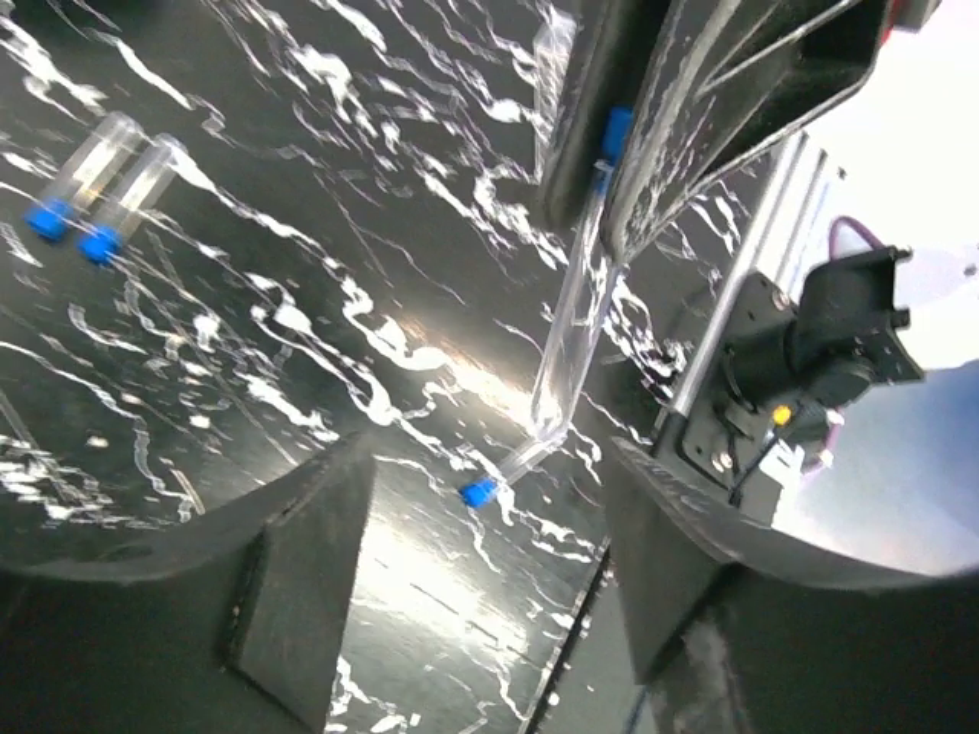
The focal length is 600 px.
**Could you tell me whether the blue-capped test tube seen at (97, 161) would fit into a gap 4 cm wide? Format: JSON**
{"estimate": true}

**I'm wondering how far the blue-capped test tube seen at (97, 161) is from the blue cap seen at (49, 217). Measure in cm. Format: JSON**
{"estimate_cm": 4.8}

**Estimate how far from the lens the blue-capped test tube seen at (97, 161) is. Measure in cm. Format: JSON**
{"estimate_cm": 34.0}

